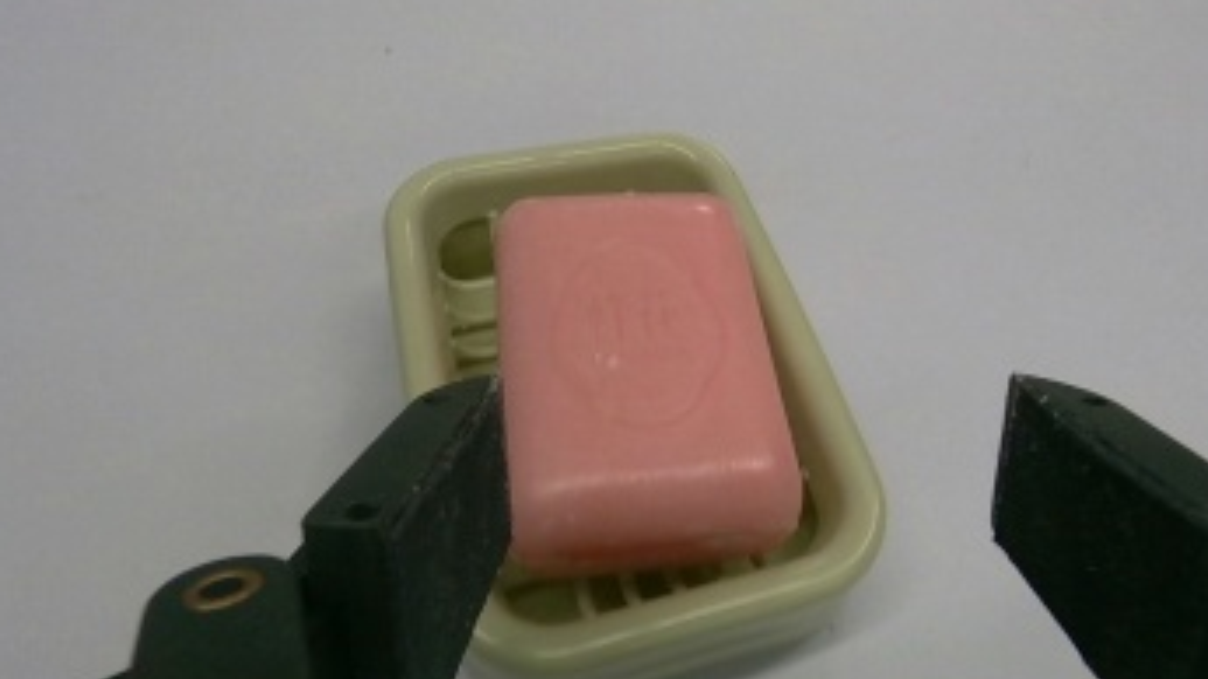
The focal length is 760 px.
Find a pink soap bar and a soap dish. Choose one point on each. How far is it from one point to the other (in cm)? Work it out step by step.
Pink soap bar: at (653, 477), depth ≈ 13.3 cm
Soap dish: at (582, 638), depth ≈ 12.8 cm
Difference in the image plane ≈ 2.9 cm
Depth difference = 13.3 - 12.8 = 0.5 cm
Distance = √(difference in the image plane² + depth difference²) = √(2.9² + 0.5²) = 2.9 cm
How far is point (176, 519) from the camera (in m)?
0.16
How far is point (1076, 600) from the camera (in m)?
0.08
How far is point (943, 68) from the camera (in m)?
0.27
